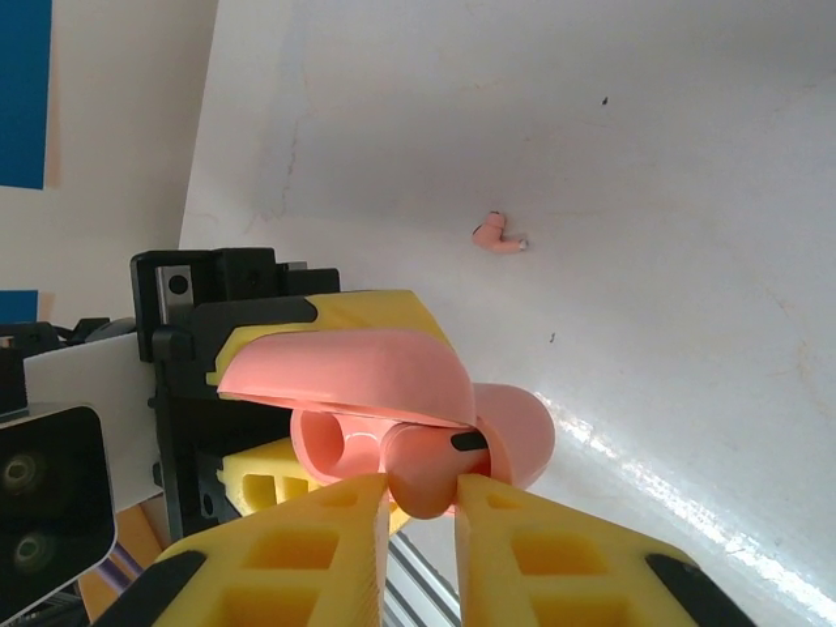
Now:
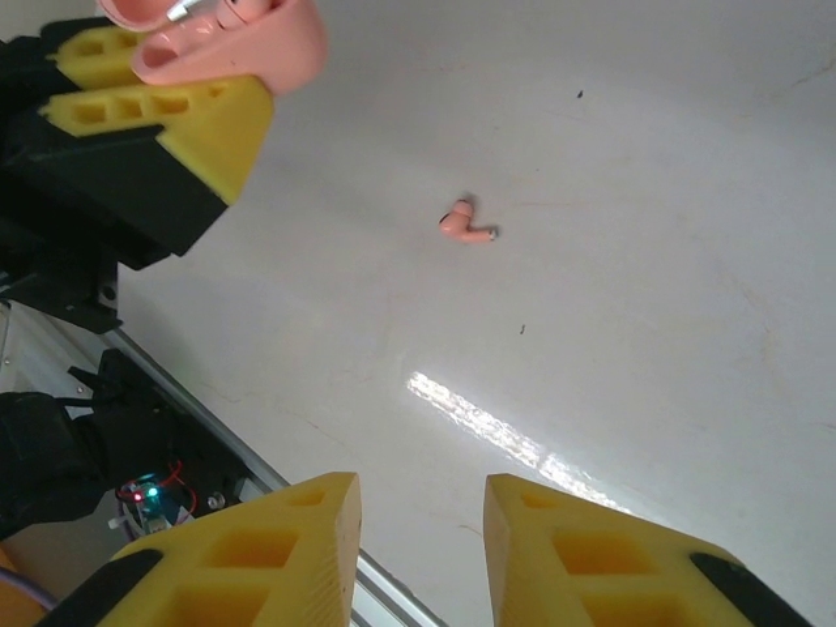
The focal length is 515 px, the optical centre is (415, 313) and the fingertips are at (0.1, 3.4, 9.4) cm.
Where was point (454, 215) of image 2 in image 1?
[487, 227]
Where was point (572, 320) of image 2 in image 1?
[600, 329]
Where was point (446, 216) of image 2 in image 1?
[478, 227]
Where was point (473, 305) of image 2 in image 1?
[506, 313]
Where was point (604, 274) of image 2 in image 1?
[631, 283]
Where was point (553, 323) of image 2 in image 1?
[581, 332]
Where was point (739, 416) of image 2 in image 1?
[775, 434]
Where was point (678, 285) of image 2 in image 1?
[708, 294]
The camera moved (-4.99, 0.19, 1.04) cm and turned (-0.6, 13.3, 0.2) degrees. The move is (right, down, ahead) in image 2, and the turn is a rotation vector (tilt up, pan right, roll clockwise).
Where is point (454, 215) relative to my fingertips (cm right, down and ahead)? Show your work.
Same point in image 1: (487, 227)
Lens distortion: small
Corrected for the turn = (487, 227) rotated by (0.6, -13.3, -0.2) degrees = (367, 222)
Shift in x = 367 - 454 = -87 px
Pixels from centre = 367 - 415 = -48 px
Depth = (focal length · move right - pixels from centre · move ahead) / shift = (515 · (-4.99) - (-48) · 1.04) / (-87) = (-2569.85 - (-49.92)) / (-87) = -2519.93 / (-87) = 29.0 cm
Right of the camera = (x - centre x) · depth / focal length = (454 - 415) · 29.0 / 515 = 2.2 cm
Down from the camera = (y - centre y) · depth / focal length = (215 - 313) · 29.0 / 515 = -5.5 cm
Offset = (right, down, depth) - fingertips = (2.2, -5.5, 29.0) - (0.1, 3.4, 9.4) = (2.1, -8.9, 19.6) cm
Is that point where the fingertips would close? no
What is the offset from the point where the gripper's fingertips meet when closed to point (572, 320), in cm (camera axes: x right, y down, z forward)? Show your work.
Same point in image 1: (600, 329)
Lens distortion: small
Corrected for the turn = (600, 329) rotated by (0.6, -13.3, -0.2) degrees = (473, 322)
Shift in x = 473 - 572 = -99 px
Pixels from centre = 473 - 415 = 58 px
Depth = (focal length · move right - pixels from centre · move ahead) / shift = (515 · (-4.99) - 58 · 1.04) / (-99) = (-2569.85 - 60.32) / (-99) = -2630.17 / (-99) = 26.6 cm
Right of the camera = (x - centre x) · depth / focal length = (572 - 415) · 26.6 / 515 = 8.1 cm
Down from the camera = (y - centre y) · depth / focal length = (320 - 313) · 26.6 / 515 = 0.4 cm
Offset = (right, down, depth) - fingertips = (8.1, 0.4, 26.6) - (0.1, 3.4, 9.4) = (8.0, -3.0, 17.2) cm
Is that point where the fingertips would close? no
